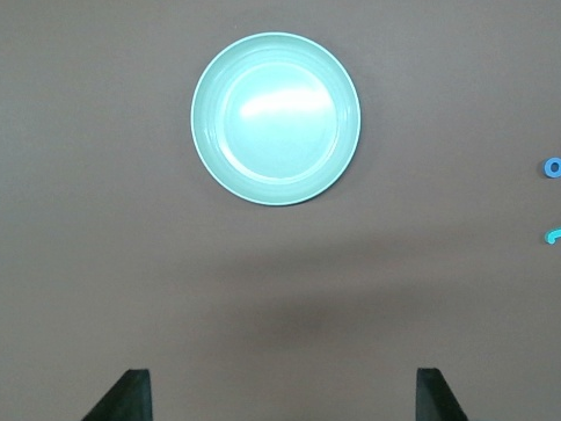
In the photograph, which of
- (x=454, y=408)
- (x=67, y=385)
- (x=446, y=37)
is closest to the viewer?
(x=454, y=408)

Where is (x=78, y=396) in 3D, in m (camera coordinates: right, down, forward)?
(-0.269, 0.247, 0.617)

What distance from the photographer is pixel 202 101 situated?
1.747 ft

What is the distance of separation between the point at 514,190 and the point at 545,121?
91 mm

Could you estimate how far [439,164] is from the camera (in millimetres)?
535

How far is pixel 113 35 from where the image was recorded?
550 mm

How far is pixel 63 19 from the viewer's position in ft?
1.814

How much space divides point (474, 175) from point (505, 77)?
12.2 centimetres

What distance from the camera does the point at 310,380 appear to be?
58.5 centimetres

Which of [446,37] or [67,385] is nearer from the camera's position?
[446,37]

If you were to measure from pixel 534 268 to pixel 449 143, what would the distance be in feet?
0.633

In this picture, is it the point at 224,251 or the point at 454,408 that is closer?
the point at 454,408

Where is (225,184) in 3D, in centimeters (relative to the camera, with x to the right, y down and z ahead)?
(-6.5, -3.0, 54.0)

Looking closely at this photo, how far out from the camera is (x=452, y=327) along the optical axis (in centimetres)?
55.9

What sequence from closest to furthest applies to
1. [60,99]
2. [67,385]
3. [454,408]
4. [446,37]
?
[454,408] < [446,37] < [60,99] < [67,385]

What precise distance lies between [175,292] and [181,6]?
35.1 centimetres

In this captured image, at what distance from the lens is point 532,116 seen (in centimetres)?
51.8

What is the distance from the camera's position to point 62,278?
597mm

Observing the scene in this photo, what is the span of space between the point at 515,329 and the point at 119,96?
1.884 ft

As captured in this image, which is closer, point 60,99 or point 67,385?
point 60,99

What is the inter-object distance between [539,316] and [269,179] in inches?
15.10

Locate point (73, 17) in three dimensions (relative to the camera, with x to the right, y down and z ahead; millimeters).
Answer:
(-247, -231, 552)

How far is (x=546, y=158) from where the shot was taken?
0.522 m
